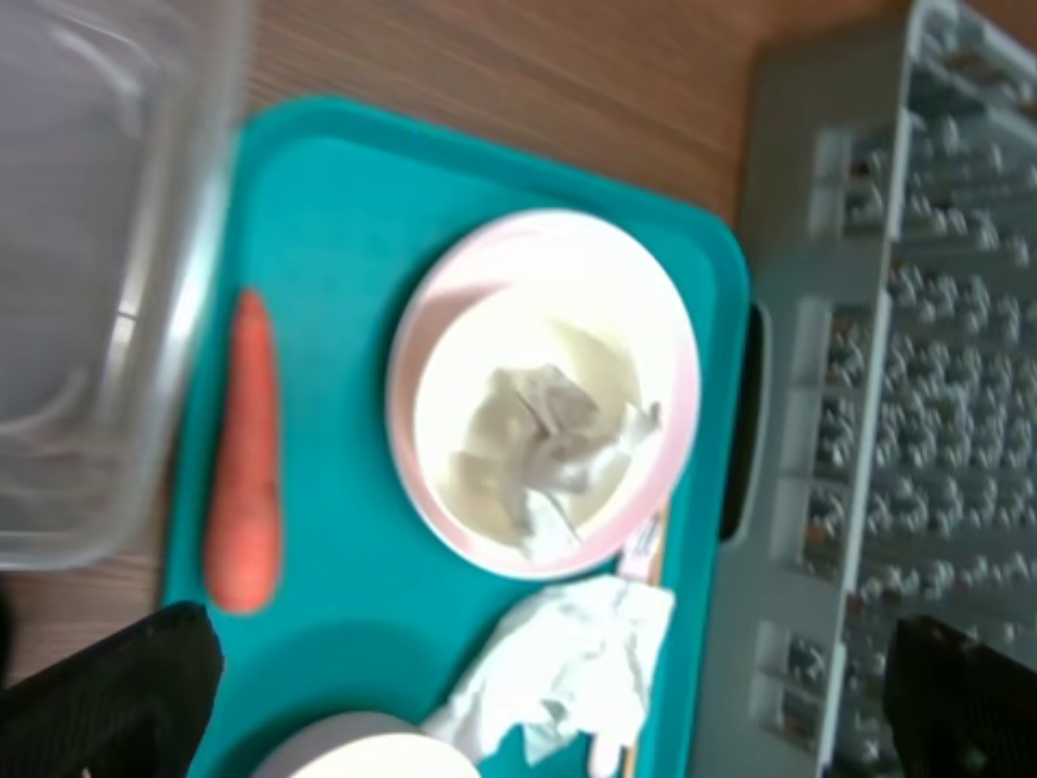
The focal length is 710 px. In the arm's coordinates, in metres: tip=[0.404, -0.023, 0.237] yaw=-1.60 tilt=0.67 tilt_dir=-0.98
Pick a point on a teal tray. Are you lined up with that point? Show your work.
Teal tray: pixel (366, 186)
Spot straight below the gripper: (249, 433)
Gap right in the image ~ 0.055 m
Gap up in the image ~ 0.106 m
Image right, in the arm's axes = (cos(yaw), sin(yaw)) = (cos(-1.60), sin(-1.60)) = (-0.029, -1.000)
Image up, in the arm's axes = (-sin(yaw), cos(yaw)) = (1.000, -0.029)
Move = gap right * image right + gap up * image up = 0.055 * (-0.029, -1.000) + 0.106 * (1.000, -0.029) = (0.104, -0.058) m
Target = tip + move = (0.404, -0.023) + (0.104, -0.058) = (0.508, -0.081) m
Distance to move = sqrt(0.104**2 + (-0.058)**2) = 0.119 m
Lined up (within 0.02 m)? 0.119 >= 0.02, so no
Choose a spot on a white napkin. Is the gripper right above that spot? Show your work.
White napkin: pixel (558, 679)
Spot straight below the gripper: (249, 433)
Gap right in the image ~ 0.146 m
Gap up in the image ~ -0.140 m
Image right, in the arm's axes = (cos(yaw), sin(yaw)) = (cos(-1.60), sin(-1.60)) = (-0.029, -1.000)
Image up, in the arm's axes = (-sin(yaw), cos(yaw)) = (1.000, -0.029)
Move = gap right * image right + gap up * image up = 0.146 * (-0.029, -1.000) + (-0.140) * (1.000, -0.029) = (-0.144, -0.142) m
Target = tip + move = (0.404, -0.023) + (-0.144, -0.142) = (0.260, -0.165) m
Distance to move = sqrt((-0.144)**2 + (-0.142)**2) = 0.202 m
Lined up (within 0.02 m)? 0.202 >= 0.02, so no
